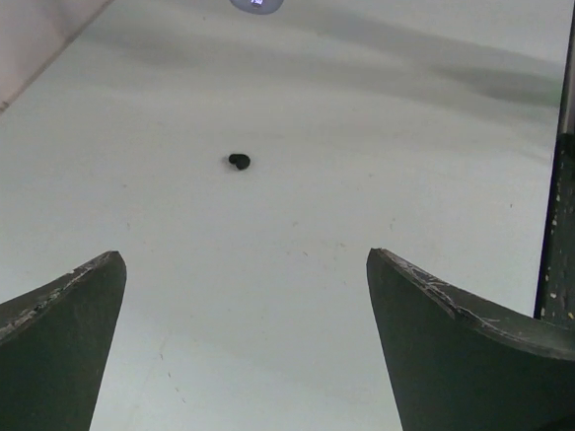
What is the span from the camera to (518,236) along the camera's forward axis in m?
0.458

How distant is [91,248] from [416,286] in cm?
42.9

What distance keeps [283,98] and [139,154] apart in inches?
8.06

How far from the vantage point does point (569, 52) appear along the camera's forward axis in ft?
1.982

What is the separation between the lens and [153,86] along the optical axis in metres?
0.593

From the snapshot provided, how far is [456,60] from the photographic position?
1.973 ft

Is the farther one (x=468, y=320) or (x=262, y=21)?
(x=262, y=21)

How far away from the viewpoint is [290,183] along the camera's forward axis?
499 mm

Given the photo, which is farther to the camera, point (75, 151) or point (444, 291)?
point (75, 151)

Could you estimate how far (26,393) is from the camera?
0.267 feet

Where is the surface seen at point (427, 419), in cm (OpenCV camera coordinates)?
(3.3, 4.8, 10.3)

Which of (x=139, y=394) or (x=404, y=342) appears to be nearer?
(x=404, y=342)

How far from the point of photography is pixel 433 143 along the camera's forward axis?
526mm

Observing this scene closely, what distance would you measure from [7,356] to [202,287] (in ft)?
1.191

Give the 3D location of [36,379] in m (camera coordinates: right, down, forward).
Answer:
(-0.054, 0.035, 0.086)

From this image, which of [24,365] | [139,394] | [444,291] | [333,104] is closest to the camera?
[24,365]

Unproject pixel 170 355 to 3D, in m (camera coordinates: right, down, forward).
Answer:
(-0.112, 0.133, 0.397)

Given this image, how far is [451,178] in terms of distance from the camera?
1.637 feet

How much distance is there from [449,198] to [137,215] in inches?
13.85

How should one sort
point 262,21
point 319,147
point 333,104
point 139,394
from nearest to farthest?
point 139,394, point 319,147, point 333,104, point 262,21

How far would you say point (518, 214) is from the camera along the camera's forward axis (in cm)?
47.2

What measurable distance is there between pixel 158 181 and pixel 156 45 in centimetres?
26.7

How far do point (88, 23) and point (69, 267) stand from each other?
0.477 meters
